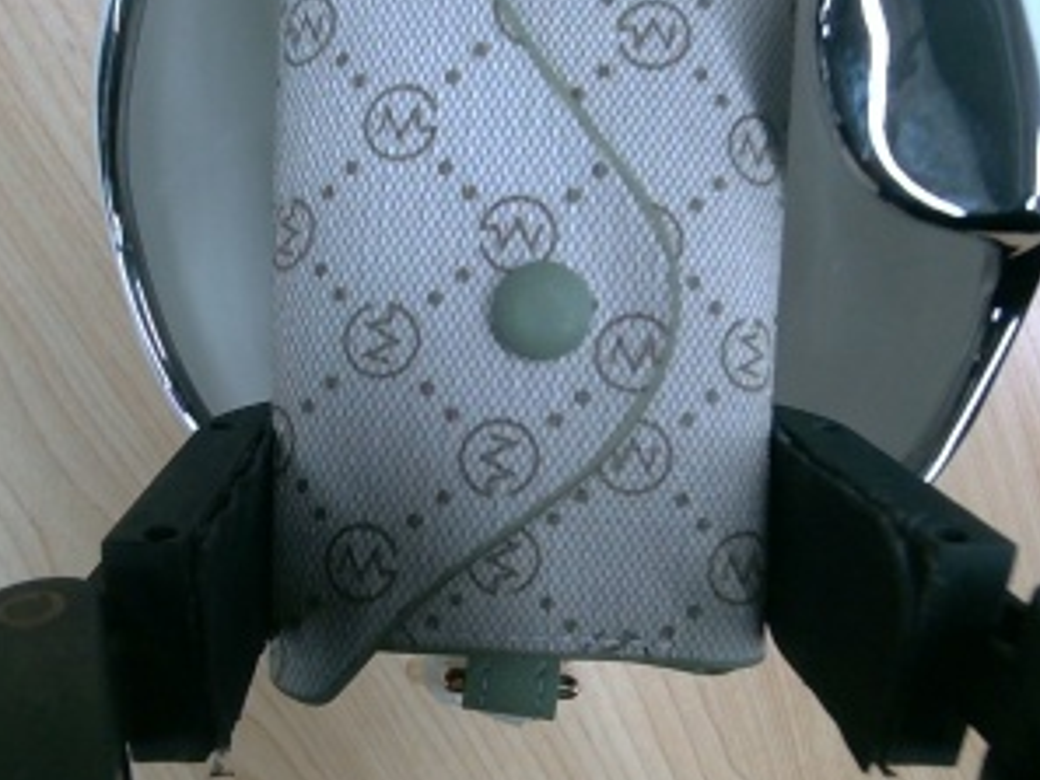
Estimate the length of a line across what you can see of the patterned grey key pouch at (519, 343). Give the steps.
Physical span ≈ 5.4 cm
Endpoints: (277, 342), (767, 346)
Span in pixels = sqrt((767 - 277)^2 + (346 - 342)^2) = 490 px
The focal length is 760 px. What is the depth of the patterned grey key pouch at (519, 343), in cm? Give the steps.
Depth = focal length * physical span / span in pixels = 760 * 5.4 / 490 = 8.4 cm
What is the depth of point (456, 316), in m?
0.08
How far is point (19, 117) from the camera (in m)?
0.16
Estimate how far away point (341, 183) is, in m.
0.08
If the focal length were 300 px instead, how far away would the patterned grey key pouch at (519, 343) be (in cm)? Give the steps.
Depth = focal length * physical span / span in pixels = 300 * 5.4 / 490 = 3.3 cm
